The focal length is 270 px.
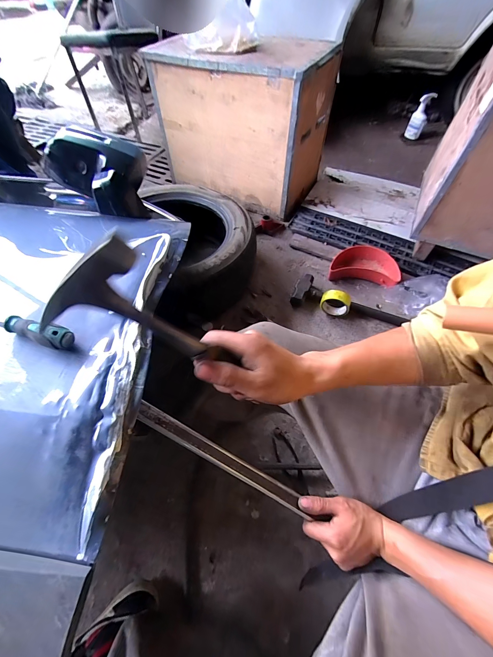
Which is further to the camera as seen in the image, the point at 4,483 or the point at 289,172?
the point at 289,172

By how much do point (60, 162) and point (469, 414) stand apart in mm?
944

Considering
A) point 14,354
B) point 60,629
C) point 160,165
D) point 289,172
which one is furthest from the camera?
point 160,165

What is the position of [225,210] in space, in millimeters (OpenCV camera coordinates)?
(-77, -433, 984)

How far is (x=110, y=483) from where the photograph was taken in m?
0.309

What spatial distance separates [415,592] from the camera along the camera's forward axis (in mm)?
341

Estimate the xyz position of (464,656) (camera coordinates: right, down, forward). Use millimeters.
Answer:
(221, 332, 273)

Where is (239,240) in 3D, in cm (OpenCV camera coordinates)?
(-2.3, -28.5, 86.8)

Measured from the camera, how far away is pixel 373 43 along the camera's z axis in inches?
51.62

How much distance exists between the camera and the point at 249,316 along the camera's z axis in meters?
0.962

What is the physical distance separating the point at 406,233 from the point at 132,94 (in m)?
2.139

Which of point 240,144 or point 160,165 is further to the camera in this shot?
point 160,165

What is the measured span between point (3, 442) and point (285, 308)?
2.709 ft

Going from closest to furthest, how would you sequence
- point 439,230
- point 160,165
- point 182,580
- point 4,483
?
point 4,483 → point 182,580 → point 439,230 → point 160,165

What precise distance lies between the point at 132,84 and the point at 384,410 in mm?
2597

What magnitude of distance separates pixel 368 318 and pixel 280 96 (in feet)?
2.610

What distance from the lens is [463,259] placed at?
103.2cm

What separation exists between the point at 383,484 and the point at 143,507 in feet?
1.770

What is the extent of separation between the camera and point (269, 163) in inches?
42.97

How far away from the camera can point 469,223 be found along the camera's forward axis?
0.854 metres

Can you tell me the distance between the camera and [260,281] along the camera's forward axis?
104.9 centimetres

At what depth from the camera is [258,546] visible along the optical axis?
0.600 meters

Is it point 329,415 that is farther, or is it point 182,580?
point 182,580
